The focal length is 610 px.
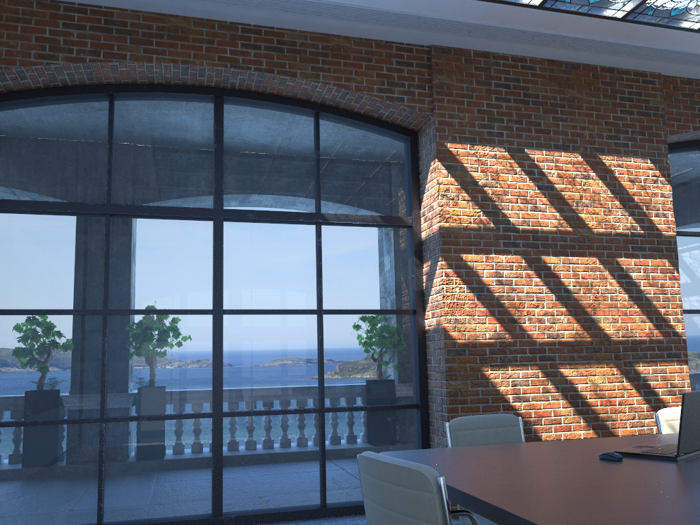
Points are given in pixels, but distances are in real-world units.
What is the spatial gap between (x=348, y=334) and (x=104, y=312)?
199cm

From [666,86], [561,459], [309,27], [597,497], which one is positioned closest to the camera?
[597,497]

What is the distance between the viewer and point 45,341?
464 centimetres

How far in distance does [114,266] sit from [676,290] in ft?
16.4

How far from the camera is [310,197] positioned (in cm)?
534

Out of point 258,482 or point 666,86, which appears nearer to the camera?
point 258,482

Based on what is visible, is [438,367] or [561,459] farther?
[438,367]

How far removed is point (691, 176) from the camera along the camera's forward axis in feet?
21.3

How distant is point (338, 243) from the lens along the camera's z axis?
5.36 meters

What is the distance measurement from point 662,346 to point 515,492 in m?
4.24

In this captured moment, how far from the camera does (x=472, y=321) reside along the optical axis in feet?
16.6

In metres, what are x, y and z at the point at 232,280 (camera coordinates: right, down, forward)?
(-0.98, -0.05, 5.07)

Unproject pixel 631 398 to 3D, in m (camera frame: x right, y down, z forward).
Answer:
(2.50, 1.00, 5.38)

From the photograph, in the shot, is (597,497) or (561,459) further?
(561,459)

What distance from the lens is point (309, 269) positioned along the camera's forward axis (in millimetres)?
5256

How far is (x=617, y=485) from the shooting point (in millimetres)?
2053

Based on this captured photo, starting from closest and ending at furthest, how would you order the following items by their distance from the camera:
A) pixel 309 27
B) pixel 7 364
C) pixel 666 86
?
pixel 7 364, pixel 309 27, pixel 666 86

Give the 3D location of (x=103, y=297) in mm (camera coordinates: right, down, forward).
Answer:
(-1933, 81, 4750)

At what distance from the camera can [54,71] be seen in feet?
15.0

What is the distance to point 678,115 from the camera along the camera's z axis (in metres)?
5.97

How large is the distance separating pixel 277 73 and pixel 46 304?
2.58m

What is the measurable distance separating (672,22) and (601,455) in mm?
4182

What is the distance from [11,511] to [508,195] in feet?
15.3
